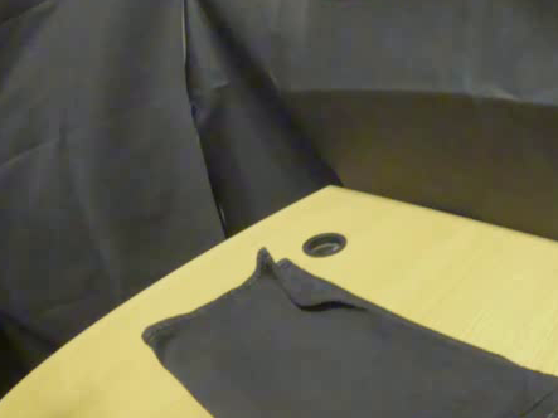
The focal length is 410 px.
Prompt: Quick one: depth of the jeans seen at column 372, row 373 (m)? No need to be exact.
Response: 0.26

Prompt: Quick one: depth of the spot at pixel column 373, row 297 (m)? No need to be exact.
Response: 0.37

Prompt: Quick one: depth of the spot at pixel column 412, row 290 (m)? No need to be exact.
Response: 0.36

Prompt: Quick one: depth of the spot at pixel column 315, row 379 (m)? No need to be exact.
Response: 0.27

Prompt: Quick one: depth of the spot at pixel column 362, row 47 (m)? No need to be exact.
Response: 0.44

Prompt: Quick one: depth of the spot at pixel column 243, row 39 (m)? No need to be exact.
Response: 0.55

